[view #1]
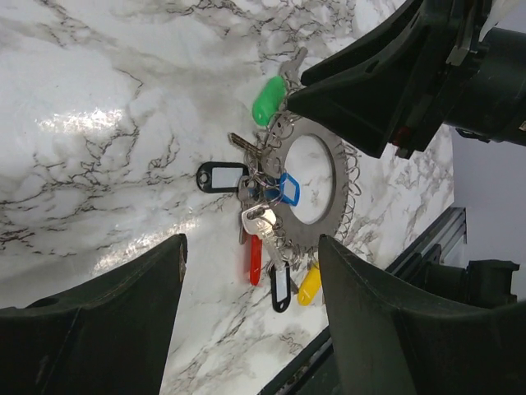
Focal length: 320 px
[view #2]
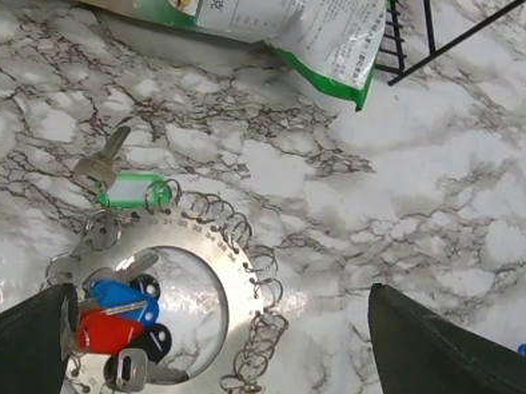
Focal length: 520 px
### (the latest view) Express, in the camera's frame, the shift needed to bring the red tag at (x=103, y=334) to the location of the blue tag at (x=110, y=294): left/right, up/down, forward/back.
Right by 1 millimeter, then up by 21 millimeters, then forward by 10 millimeters

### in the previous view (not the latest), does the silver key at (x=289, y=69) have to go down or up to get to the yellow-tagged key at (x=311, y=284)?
Down

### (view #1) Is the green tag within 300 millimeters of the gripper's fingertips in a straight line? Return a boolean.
True

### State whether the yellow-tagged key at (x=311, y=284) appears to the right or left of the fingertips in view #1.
Right

